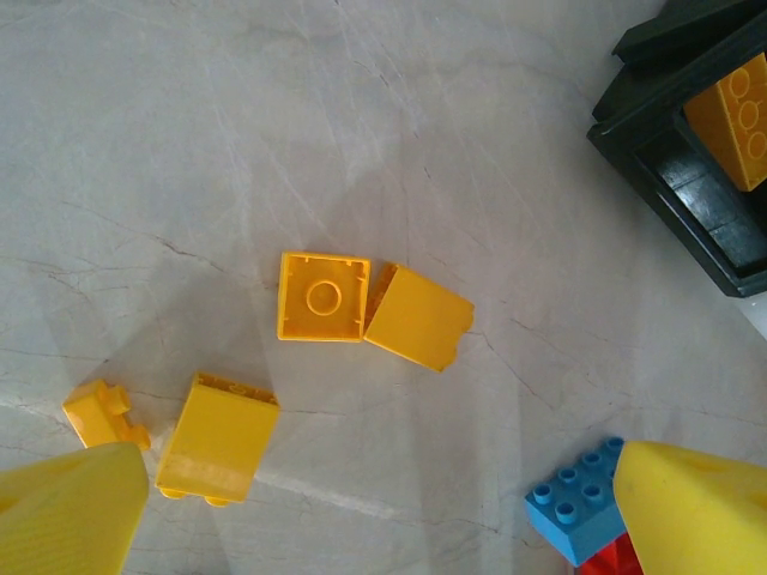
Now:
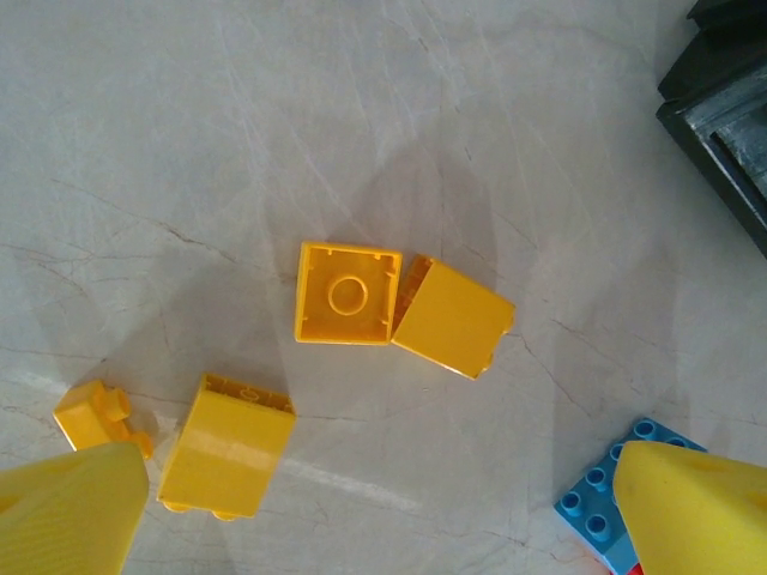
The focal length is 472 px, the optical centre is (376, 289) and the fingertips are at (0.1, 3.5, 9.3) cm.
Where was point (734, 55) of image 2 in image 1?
[648, 86]
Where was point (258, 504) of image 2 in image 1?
[247, 491]
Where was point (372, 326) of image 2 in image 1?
[346, 325]
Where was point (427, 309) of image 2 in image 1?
[395, 309]
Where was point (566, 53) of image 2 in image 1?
[509, 85]
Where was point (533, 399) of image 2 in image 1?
[497, 392]
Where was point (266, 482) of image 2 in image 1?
[254, 469]
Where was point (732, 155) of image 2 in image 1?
[655, 170]
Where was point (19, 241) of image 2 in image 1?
[33, 255]
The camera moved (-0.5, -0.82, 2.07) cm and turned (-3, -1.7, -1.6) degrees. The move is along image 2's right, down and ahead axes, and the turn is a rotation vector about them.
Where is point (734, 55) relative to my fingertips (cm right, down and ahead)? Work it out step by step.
Same point in image 1: (648, 86)
Lens distortion: small
Corrected for the turn = (648, 86) rotated by (3, 1.7, 1.6) degrees = (680, 60)
Disparity in x = 680 - 734 = -54 px
Pixels from centre = 680 - 376 = 304 px
Depth = (focal length * move right - pixels from centre * move ahead) / disparity = (472 * (-0.5) - 304 * 2.07) / (-54) = (-236 - 629.28) / (-54) = -865.28 / (-54) = 16.0 cm
Right of the camera ≈ 12.3 cm
Down from the camera ≈ -8.0 cm
Offset = (right, down, depth) - fingertips = (12.3, -8.0, 16.0) - (0.1, 3.5, 9.3) = (12.2, -11.5, 6.7) cm
If I closed now, would that point be between the fingertips? no
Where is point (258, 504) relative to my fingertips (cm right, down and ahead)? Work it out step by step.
Same point in image 1: (247, 491)
Lens distortion: small
Corrected for the turn = (247, 491) rotated by (3, 1.7, 1.6) degrees = (259, 458)
Disparity in y = 458 - 504 = -46 px
Pixels from centre = 458 - 289 = 169 px
Depth = (focal length * move down - pixels from centre * move ahead) / disparity = (472 * (-0.82) - 169 * 2.07) / (-46) = (-387.04 - 349.83) / (-46) = -736.87 / (-46) = 16.0 cm
Right of the camera = (x - centre x) * depth / focal length = (258 - 376) * 16.0 / 472 = -4.0 cm
Down from the camera = (y - centre y) * depth / focal length = (504 - 289) * 16.0 / 472 = 7.3 cm
Offset = (right, down, depth) - fingertips = (-4.0, 7.3, 16.0) - (0.1, 3.5, 9.3) = (-4.1, 3.8, 6.7) cm
If I closed now, would that point be between the fingertips? no
